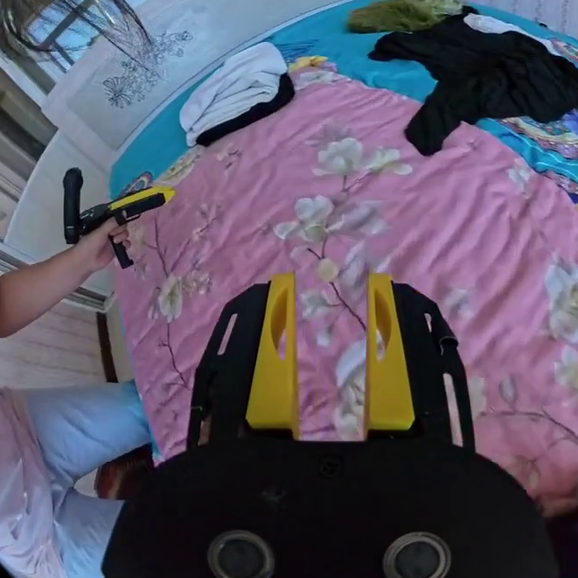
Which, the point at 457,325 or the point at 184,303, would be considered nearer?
the point at 457,325

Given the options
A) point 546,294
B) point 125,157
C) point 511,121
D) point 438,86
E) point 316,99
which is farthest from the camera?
point 125,157

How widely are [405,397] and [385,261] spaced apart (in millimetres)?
237

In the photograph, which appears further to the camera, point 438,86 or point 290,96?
point 290,96

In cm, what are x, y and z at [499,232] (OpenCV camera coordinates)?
(24.3, -6.5, 21.3)

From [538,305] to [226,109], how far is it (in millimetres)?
670

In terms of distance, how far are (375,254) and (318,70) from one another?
1.751 ft

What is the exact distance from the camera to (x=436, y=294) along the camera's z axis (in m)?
0.236

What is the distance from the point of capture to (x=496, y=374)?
18.3cm

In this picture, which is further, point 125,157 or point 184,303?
point 125,157

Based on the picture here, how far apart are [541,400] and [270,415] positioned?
0.918 feet

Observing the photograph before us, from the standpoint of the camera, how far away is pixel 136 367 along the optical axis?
0.403 metres

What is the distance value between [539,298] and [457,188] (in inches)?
6.72

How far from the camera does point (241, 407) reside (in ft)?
0.220

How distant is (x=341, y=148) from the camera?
0.351m

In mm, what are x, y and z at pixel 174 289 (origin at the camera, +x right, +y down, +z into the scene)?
(-196, 1, 405)

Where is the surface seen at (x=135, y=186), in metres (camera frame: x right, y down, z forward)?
(-0.483, -0.300, 0.657)

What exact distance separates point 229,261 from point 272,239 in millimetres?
75

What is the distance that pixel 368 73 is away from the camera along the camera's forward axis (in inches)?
15.84

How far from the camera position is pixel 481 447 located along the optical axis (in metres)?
0.168

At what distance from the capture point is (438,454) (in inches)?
1.66

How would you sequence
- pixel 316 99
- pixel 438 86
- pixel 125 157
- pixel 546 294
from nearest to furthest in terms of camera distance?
pixel 546 294 < pixel 438 86 < pixel 316 99 < pixel 125 157

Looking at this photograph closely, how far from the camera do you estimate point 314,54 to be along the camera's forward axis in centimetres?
51.5
